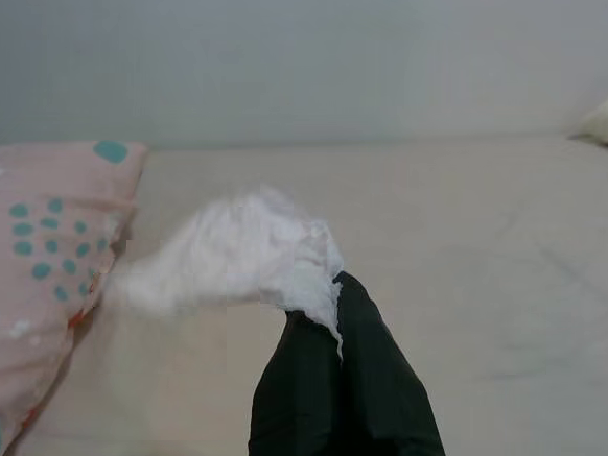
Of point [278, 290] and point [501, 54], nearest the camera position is point [278, 290].
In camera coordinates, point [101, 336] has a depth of 39 cm.
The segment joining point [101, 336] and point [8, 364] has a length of 12 cm.
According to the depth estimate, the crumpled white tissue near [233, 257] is 11 cm from the camera.
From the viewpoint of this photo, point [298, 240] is 11 cm away.
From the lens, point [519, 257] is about 50 cm away.
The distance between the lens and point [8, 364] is 27 cm.
